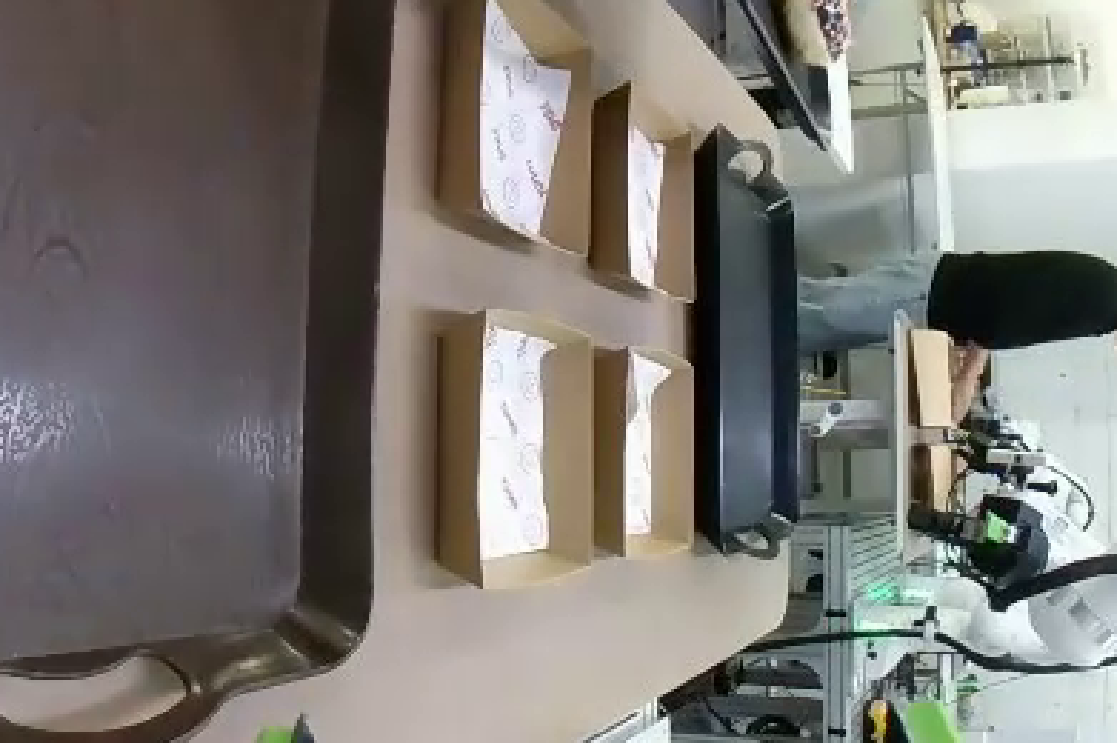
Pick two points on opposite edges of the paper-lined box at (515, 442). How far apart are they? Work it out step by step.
Actual span ≈ 15.4 cm
Edges: (515, 312), (515, 584)
Span in the image = 584 − 312 = 272 px
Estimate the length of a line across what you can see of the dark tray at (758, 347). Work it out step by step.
Actual span ≈ 40.2 cm
Edges: (747, 144), (747, 552)
Span in the image = 552 − 144 = 408 px
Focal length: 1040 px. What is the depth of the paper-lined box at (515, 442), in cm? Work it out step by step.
Depth = focal length × actual span ÷ span in the image = 1040 × 15.4 ÷ 272 = 58.9 cm
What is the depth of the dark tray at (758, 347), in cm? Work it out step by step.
Depth = focal length × actual span ÷ span in the image = 1040 × 40.2 ÷ 408 = 102.5 cm
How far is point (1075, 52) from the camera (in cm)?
377.1
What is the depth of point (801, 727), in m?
2.40
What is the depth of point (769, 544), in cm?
100.6
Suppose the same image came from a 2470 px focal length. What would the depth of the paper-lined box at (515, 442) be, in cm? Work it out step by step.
Depth = focal length × actual span ÷ span in the image = 2470 × 15.4 ÷ 272 = 139.8 cm
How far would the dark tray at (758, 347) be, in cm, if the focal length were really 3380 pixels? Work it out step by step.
Depth = focal length × actual span ÷ span in the image = 3380 × 40.2 ÷ 408 = 333.0 cm
